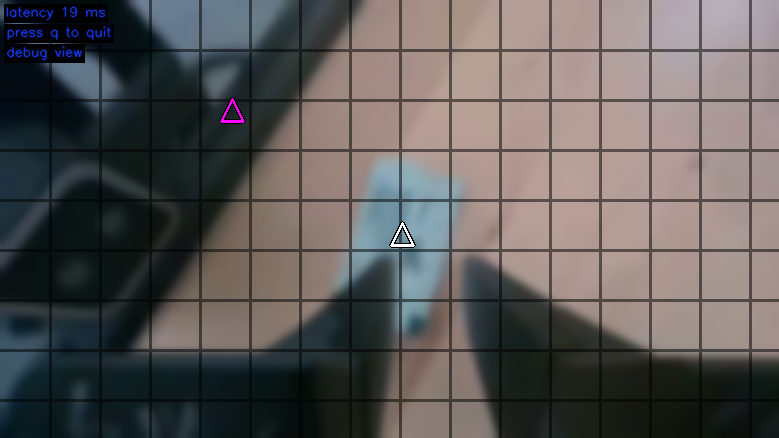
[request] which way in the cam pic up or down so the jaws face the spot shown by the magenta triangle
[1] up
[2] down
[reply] [1] up
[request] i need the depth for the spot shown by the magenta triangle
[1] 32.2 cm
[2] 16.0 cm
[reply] [2] 16.0 cm
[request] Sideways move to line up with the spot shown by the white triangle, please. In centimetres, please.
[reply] 0.6 cm to the left
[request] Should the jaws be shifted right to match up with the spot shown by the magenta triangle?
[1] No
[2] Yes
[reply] [1] No
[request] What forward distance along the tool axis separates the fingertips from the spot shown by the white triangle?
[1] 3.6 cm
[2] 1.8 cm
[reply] [1] 3.6 cm
